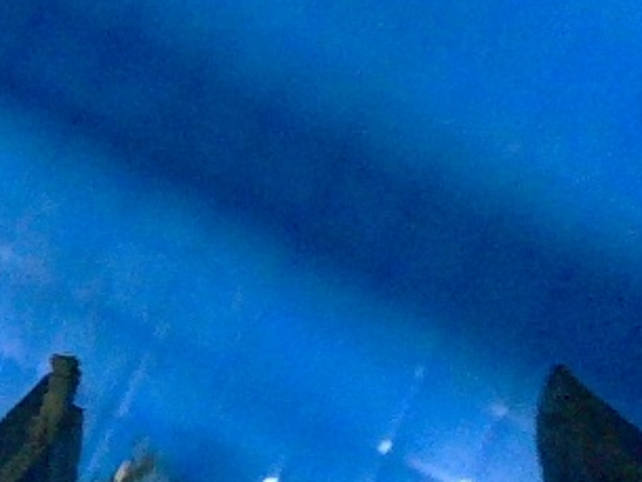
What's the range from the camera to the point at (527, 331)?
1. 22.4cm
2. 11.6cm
1. 22.4cm
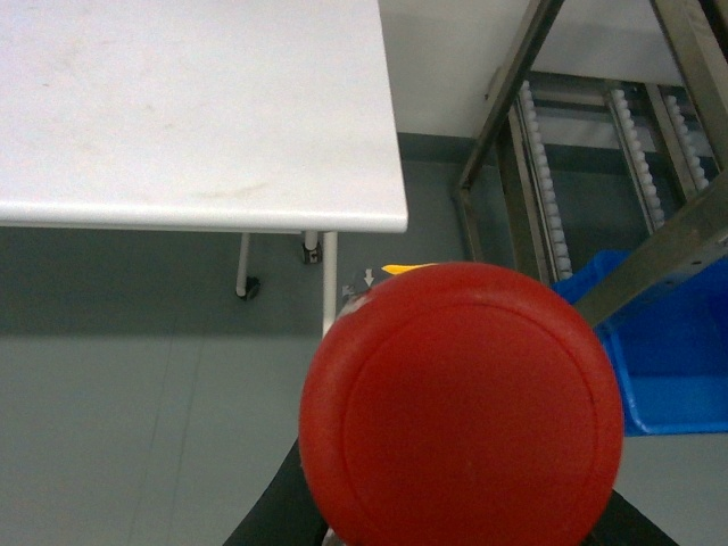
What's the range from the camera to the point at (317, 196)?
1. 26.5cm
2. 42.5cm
2. 42.5cm
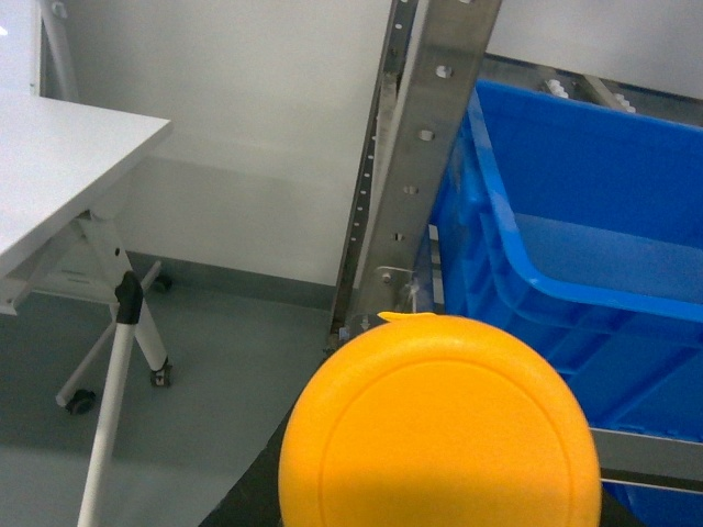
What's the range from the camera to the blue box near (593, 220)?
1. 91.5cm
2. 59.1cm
2. 59.1cm
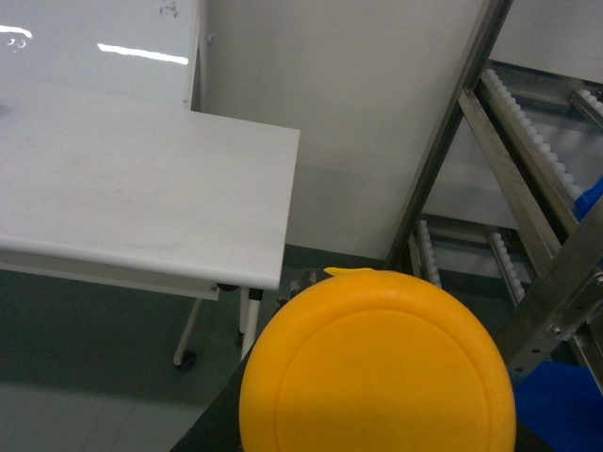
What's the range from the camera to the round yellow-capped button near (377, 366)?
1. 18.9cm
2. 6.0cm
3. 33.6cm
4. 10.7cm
2. 6.0cm
